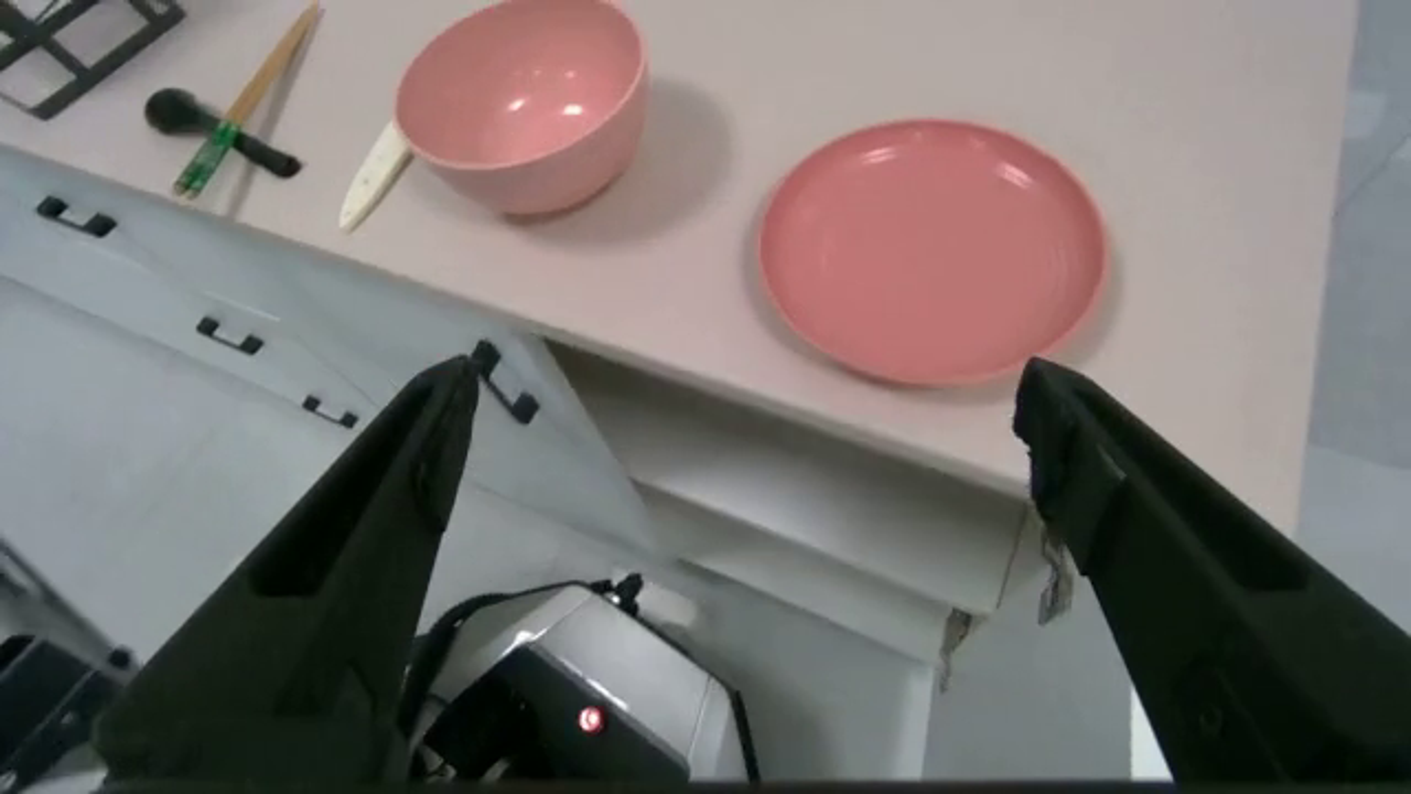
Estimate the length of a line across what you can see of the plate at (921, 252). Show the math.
Actual size ≈ 16.8 cm
Opposite edges: (759, 252), (1105, 252)
Size in the image = 1105 − 759 = 346 px
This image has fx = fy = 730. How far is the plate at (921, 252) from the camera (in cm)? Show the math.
Distance from the camera = focal length × actual size / size in the image = 730 × 16.8 / 346 = 35.4 cm
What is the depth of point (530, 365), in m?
0.525
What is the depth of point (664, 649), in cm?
84.2
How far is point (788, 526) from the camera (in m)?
0.691
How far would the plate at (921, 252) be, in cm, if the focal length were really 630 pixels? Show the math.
Distance from the camera = focal length × actual size / size in the image = 630 × 16.8 / 346 = 30.6 cm
